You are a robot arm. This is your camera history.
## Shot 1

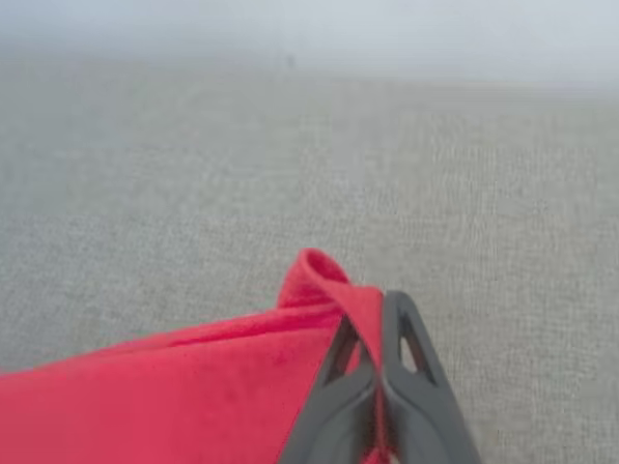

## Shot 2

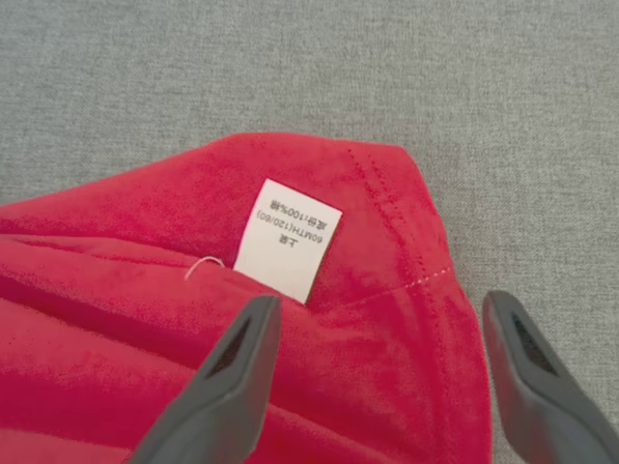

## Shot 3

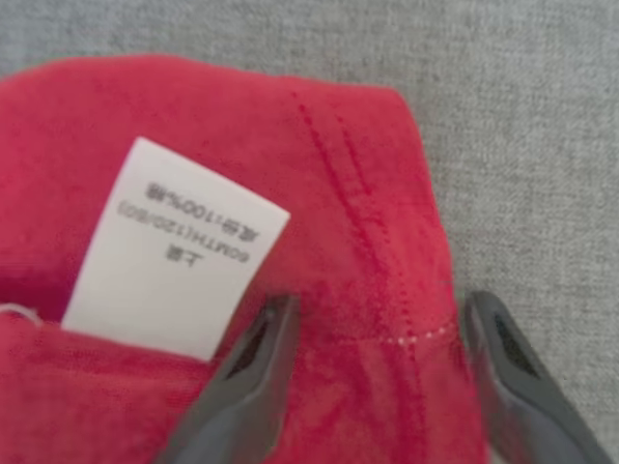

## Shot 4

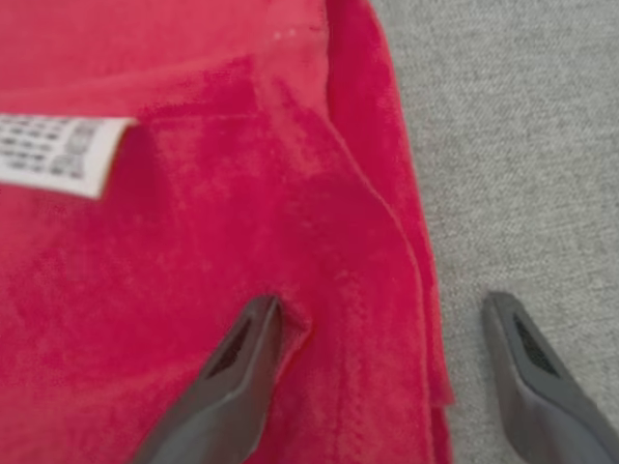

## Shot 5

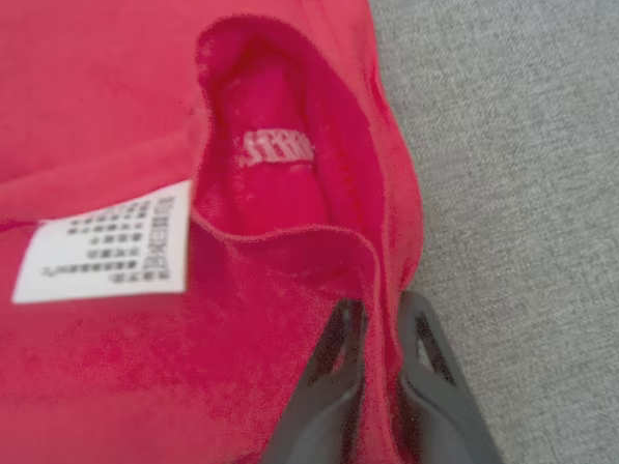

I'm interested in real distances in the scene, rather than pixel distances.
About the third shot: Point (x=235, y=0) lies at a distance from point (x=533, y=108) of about 6.0 cm.
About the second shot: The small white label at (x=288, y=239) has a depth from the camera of 16.3 cm.
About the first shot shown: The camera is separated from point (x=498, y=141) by 29.8 cm.
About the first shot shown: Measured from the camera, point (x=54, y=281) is 26.6 cm away.
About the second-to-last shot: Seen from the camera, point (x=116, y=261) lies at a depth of 11.3 cm.
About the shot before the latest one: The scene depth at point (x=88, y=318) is 10.9 cm.
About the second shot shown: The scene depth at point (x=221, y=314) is 15.8 cm.
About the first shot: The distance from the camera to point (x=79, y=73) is 38.7 cm.
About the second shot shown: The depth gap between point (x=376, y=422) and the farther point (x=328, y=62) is 5.4 cm.
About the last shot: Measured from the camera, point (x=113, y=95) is 14.7 cm away.
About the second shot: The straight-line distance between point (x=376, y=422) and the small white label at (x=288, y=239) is 6.3 cm.
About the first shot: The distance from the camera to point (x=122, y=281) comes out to 26.0 cm.
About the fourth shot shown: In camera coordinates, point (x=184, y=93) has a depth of 12.3 cm.
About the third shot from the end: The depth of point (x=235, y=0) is 10.4 cm.
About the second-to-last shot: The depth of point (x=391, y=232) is 9.9 cm.
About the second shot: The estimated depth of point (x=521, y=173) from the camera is 17.6 cm.
